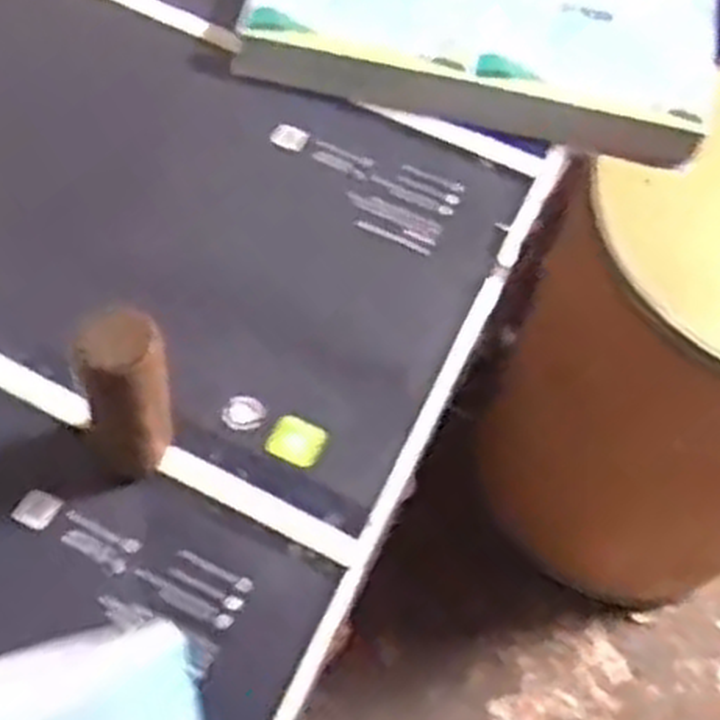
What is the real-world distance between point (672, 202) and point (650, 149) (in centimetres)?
49.7

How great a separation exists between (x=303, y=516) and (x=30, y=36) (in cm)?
43.9

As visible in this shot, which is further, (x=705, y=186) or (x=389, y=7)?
(x=705, y=186)

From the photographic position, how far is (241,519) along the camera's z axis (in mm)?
557

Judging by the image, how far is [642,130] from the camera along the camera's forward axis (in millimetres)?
680

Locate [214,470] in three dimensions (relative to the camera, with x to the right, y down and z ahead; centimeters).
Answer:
(-7.7, 5.8, 56.7)

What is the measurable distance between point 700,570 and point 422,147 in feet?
2.244

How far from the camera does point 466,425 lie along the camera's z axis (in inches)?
55.96

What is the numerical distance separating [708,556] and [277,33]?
0.753m

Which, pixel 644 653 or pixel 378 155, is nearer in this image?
pixel 378 155

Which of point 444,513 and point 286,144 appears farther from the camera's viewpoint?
point 444,513

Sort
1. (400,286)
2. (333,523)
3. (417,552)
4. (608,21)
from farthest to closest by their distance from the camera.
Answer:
(417,552)
(608,21)
(400,286)
(333,523)

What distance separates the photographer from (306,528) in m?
0.557

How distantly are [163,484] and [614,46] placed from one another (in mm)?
425

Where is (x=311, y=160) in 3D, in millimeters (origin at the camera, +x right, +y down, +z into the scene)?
(-31, -127, 672)

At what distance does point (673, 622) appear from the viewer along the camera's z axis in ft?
4.441

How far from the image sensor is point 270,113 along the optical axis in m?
0.690

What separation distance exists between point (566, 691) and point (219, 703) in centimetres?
87.1

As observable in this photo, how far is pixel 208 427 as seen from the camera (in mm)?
582

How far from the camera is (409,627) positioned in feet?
4.268

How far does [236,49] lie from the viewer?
0.698 m

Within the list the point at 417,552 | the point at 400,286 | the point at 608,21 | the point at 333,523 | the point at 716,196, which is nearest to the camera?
the point at 333,523

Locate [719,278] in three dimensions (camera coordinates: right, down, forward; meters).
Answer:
(0.389, -0.090, 1.188)
